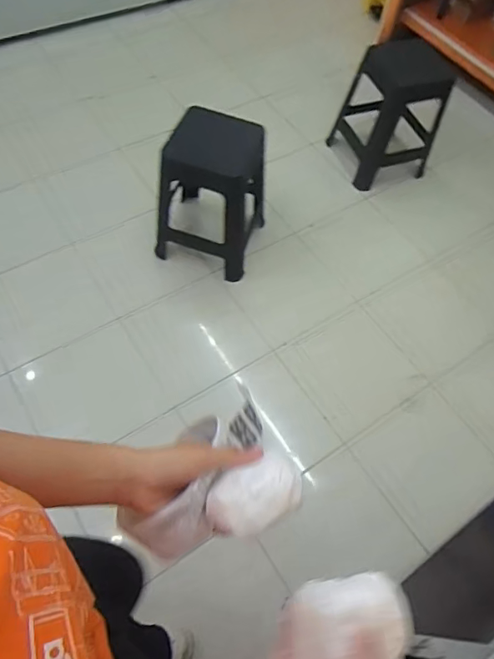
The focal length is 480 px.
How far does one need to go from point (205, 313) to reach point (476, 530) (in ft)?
3.473

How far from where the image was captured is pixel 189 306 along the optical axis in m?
1.719

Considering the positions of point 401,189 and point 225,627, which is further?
point 401,189

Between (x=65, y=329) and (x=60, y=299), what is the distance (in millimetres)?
154

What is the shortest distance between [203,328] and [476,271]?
1.077 metres

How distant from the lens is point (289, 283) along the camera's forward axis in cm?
180.2

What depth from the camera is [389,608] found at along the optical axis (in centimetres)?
37.0

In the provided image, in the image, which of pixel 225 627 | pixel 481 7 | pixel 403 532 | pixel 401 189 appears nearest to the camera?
pixel 225 627

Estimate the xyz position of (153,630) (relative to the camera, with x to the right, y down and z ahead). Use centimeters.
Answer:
(-23.3, 75.4, 119.6)

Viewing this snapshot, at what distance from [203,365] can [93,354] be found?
381 mm

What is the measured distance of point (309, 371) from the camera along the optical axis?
163.0cm

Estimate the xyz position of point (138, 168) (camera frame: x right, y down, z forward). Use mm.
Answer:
(-433, -644, 1911)

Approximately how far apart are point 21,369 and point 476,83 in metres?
2.222

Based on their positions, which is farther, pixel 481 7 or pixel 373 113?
pixel 481 7

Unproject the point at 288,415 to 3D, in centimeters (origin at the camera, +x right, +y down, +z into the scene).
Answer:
(13.6, 28.1, 156.8)

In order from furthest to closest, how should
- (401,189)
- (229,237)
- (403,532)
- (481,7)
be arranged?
1. (481,7)
2. (401,189)
3. (229,237)
4. (403,532)

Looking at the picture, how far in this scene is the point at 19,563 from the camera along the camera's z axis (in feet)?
0.902

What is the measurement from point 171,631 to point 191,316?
952mm

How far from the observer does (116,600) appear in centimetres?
74.7

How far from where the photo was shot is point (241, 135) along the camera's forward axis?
1.553m

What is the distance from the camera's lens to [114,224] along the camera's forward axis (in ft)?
6.309

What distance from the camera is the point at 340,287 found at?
1814mm
